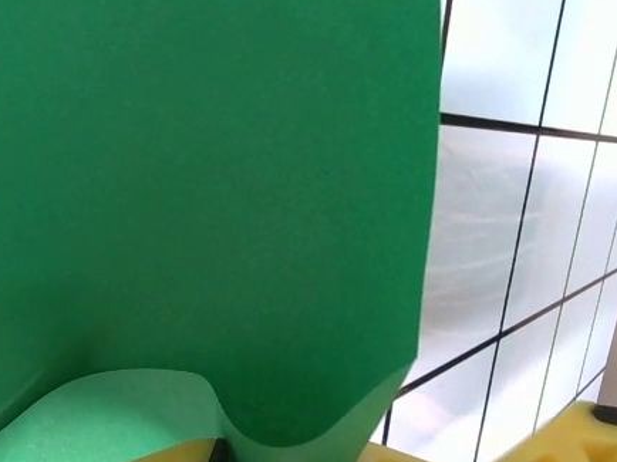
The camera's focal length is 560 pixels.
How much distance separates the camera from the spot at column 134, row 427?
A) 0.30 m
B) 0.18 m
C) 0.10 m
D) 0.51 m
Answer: C)
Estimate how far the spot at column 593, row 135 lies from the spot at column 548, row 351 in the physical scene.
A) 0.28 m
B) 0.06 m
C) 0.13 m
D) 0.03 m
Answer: C)
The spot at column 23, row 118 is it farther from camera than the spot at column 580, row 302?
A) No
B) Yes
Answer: A)
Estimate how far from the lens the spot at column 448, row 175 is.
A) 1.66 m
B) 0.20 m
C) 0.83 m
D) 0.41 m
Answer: B)
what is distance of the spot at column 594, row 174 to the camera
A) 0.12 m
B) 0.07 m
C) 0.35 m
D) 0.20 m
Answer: C)
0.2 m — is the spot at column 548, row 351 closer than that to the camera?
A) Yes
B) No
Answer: B)
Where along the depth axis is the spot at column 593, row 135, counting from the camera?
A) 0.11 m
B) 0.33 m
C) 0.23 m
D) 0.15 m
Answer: B)
